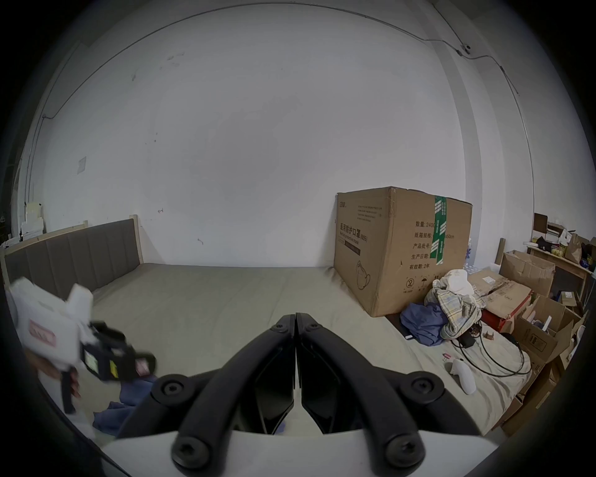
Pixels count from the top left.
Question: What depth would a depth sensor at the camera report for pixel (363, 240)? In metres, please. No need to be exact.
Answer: 0.75 metres

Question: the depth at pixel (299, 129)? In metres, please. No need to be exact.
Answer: 1.01 metres

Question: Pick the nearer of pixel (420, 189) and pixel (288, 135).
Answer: Pixel (288, 135)

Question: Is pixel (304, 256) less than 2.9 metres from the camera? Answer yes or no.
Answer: Yes

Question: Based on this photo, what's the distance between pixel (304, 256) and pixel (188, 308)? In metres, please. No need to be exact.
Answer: 0.79 metres

